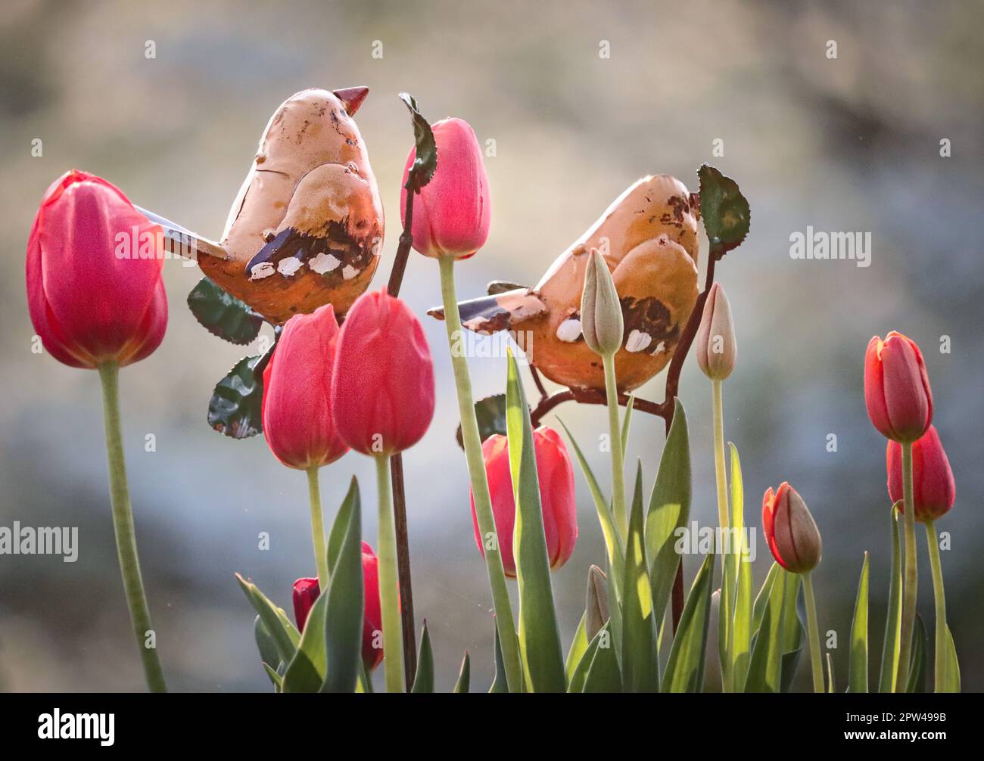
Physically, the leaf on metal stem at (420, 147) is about 3.0 centimetres in length.
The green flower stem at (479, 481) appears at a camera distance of 41.1 centimetres.
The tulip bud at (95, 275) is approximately 3.8 centimetres in width.
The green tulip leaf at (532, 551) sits 40.5 centimetres from the camera.
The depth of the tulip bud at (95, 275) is 36.7 centimetres.
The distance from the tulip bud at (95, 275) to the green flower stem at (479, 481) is 12.8 centimetres.
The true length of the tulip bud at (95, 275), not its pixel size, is 5.3 centimetres.
